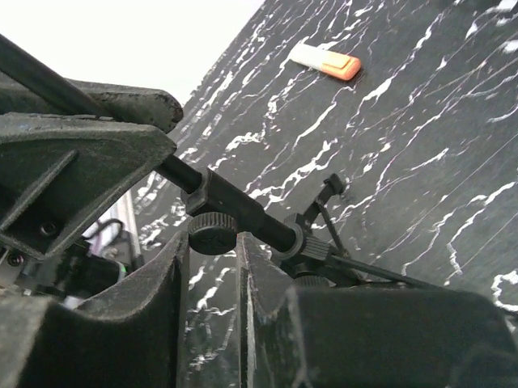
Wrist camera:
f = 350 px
> Quick check: fingertips to the orange marker at [335, 64], along the approach axis, how far (inches)?
10.0
> Does the end effector have to travel left to line up with the orange marker at [335, 64]?
No
